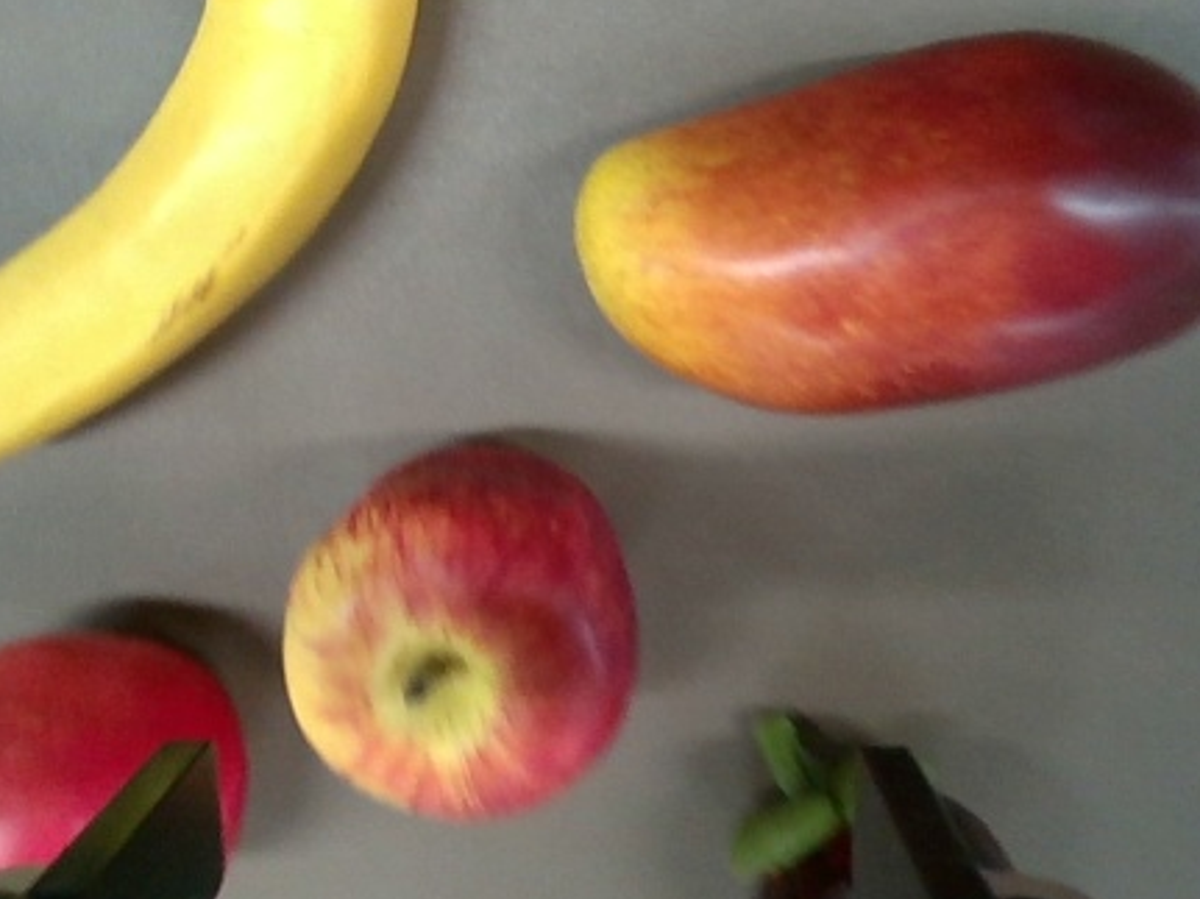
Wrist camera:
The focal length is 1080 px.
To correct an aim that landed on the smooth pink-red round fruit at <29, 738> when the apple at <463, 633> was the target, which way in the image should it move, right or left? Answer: right
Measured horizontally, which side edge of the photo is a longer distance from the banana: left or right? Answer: right
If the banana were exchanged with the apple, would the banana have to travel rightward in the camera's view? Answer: yes
